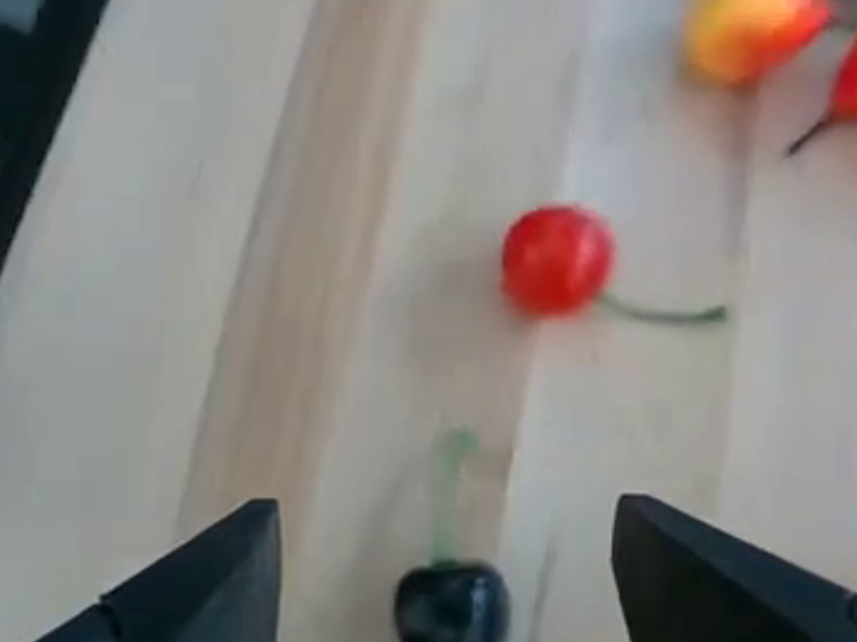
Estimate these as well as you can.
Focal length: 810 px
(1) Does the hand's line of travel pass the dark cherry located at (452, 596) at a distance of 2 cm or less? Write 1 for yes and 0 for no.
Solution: 0
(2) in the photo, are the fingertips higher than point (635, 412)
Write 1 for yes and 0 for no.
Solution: 0.
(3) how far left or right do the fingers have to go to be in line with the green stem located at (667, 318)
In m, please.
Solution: Measured left/right from the fingertips, the green stem located at (667, 318) sits 0.056 m to the right.
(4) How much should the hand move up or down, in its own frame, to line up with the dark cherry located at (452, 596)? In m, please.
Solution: The up/down move of the end effector in its own frame that lines it up with the dark cherry located at (452, 596) is 0.035 m down.
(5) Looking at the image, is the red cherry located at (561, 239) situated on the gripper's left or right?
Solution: In the photo, the red cherry located at (561, 239) is found to the right of the gripper.
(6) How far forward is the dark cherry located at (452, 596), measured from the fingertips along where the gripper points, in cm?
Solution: The gripper's remaining advance to be level with the dark cherry located at (452, 596) is 4.0 cm.
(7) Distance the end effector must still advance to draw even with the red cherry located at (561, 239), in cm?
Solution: Only counting the approach direction, the red cherry located at (561, 239) is forward of the fingertip plane by 8.6 cm.
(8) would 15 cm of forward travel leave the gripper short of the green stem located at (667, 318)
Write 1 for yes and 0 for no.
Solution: 0
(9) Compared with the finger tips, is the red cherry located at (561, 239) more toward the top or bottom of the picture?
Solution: The red cherry located at (561, 239) is nearer the top of the picture than the finger tips.
